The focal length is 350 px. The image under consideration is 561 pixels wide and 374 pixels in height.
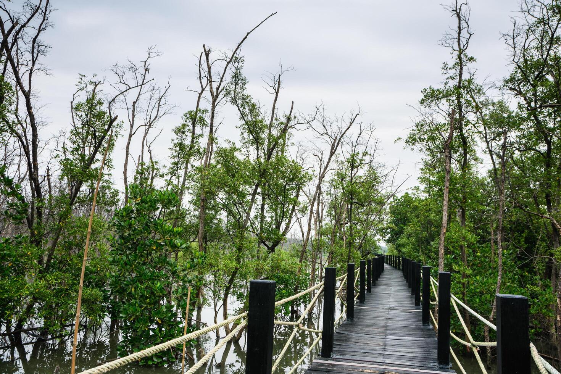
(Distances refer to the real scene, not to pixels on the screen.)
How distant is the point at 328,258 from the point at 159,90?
1517cm

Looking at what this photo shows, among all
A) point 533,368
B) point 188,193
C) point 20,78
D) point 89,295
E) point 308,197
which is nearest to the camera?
point 89,295

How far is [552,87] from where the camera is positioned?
12.2m

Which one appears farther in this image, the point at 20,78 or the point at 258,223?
the point at 258,223

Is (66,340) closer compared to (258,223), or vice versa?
(66,340)

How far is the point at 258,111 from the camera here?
16.1 m

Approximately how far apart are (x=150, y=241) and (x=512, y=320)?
8.54 m

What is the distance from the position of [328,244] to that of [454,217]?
24.2 feet

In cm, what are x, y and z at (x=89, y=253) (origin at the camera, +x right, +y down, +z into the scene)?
(-631, 221, 1143)

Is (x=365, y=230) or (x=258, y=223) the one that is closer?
(x=258, y=223)

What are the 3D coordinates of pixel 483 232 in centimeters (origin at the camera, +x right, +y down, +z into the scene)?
(1102, 247, 1870)

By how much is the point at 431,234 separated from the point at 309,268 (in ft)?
27.1

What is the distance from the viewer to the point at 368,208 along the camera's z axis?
24875mm

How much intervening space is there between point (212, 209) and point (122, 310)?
24.5 feet

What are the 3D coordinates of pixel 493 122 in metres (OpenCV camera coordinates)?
(8.94, -2.72, 14.49)

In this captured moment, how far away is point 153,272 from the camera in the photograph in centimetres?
916

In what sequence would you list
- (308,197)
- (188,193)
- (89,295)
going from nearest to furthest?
(89,295), (188,193), (308,197)

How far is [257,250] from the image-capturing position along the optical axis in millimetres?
14758

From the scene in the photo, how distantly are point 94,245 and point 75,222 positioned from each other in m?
1.59

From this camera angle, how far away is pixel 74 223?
37.0 ft

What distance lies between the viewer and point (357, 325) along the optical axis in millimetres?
6906

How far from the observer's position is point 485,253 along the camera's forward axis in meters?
15.4

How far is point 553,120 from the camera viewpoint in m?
12.8
